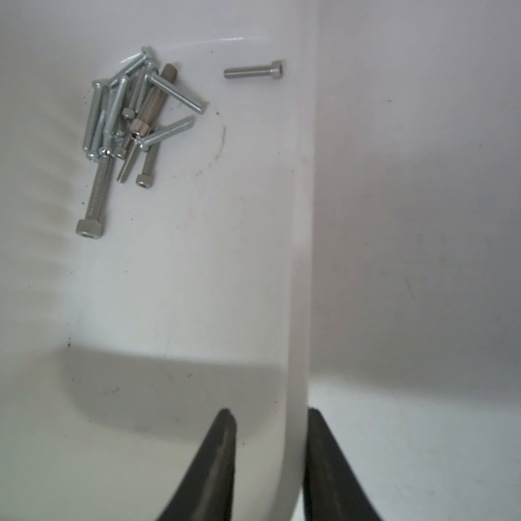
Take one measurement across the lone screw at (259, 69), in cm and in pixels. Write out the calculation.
Physical span ~ 3.4 cm
Edges: (224, 69), (282, 69)
Span in the image = 282 - 224 = 58 px
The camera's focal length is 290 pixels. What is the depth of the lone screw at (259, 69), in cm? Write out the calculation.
Depth = focal length * physical span / span in the image = 290 * 3.4 / 58 = 17.0 cm
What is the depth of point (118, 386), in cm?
15.8
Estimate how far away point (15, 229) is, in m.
0.15
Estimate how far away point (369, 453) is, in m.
0.13
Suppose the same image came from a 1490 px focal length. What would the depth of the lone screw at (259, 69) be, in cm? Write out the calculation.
Depth = focal length * physical span / span in the image = 1490 * 3.4 / 58 = 87.3 cm
